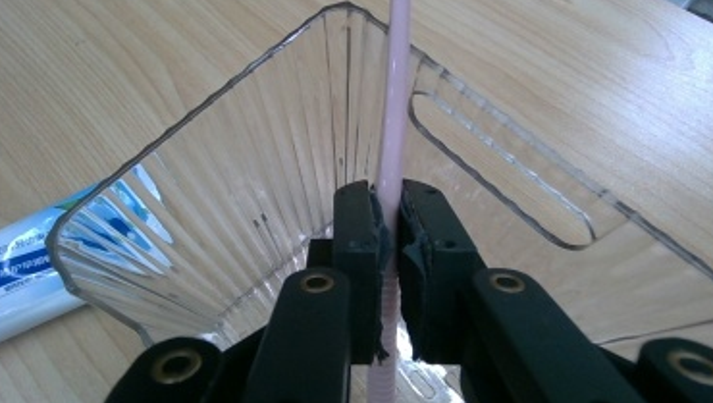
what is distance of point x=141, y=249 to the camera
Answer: 0.111 metres.
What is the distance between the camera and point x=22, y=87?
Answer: 0.236 metres.
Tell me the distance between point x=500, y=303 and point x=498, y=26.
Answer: 0.245 metres.
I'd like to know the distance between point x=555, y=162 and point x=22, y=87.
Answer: 0.303 metres.
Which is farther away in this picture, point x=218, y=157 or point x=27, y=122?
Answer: Point x=27, y=122.
